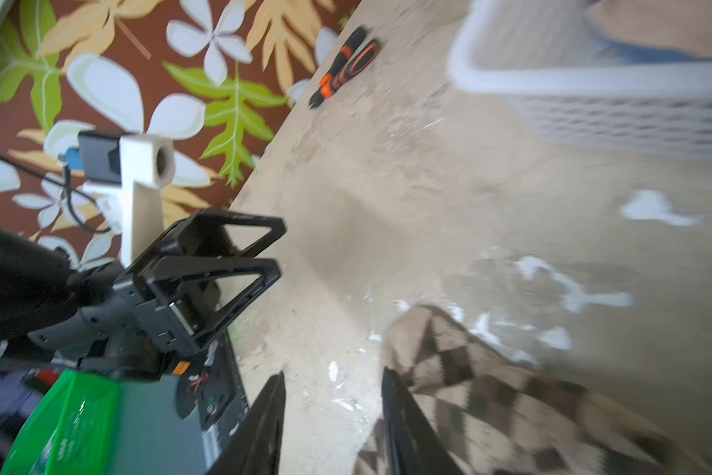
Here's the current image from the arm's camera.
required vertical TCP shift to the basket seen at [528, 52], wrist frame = Up 4.5 in.
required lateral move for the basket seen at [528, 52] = Right.
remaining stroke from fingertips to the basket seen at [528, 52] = 7.1 in.
